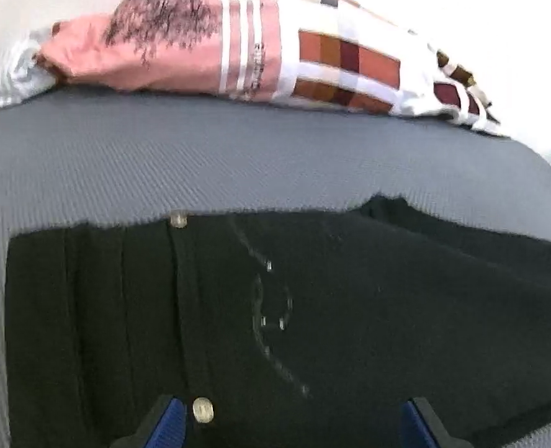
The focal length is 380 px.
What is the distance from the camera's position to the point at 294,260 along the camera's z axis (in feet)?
0.741

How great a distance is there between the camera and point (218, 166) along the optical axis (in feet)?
1.181

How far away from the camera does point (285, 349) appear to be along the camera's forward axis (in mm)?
188

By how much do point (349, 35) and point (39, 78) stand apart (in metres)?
0.444

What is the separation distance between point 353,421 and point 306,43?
0.459m

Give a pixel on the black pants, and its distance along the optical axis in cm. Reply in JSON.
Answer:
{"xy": [288, 314], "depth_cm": 20.3}

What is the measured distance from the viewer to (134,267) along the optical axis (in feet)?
0.613

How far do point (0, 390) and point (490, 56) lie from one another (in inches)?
37.25

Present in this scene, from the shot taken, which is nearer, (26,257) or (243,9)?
(26,257)

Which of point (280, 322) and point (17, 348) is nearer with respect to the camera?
point (17, 348)

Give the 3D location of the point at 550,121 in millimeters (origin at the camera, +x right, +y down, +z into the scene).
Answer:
(728, -319, 816)

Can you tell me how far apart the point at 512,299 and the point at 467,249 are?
2.35 inches

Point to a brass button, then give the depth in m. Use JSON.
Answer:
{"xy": [202, 411], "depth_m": 0.154}

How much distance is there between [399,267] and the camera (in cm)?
25.8

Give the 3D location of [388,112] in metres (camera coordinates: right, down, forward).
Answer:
(0.174, -0.182, 0.565)

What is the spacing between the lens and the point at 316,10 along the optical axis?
486 mm

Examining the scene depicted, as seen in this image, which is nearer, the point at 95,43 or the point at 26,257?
the point at 26,257

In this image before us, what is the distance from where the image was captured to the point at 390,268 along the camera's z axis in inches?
9.95

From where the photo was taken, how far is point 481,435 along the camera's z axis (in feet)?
0.564
